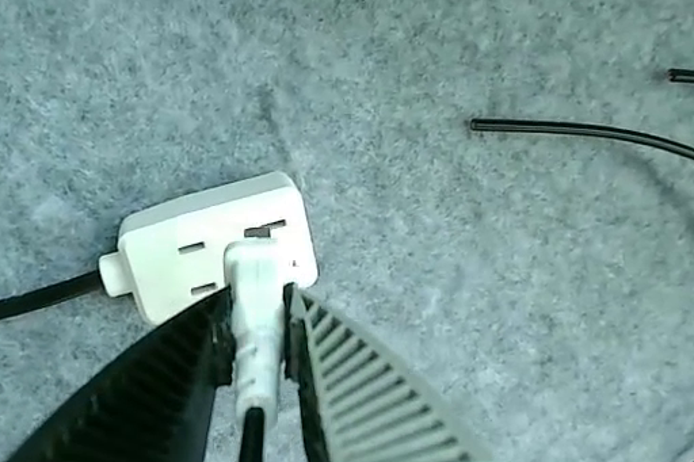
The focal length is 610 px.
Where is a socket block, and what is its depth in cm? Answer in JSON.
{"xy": [183, 256], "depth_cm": 16.4}
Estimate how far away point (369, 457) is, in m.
0.08
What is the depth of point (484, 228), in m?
0.20
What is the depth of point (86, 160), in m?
0.16
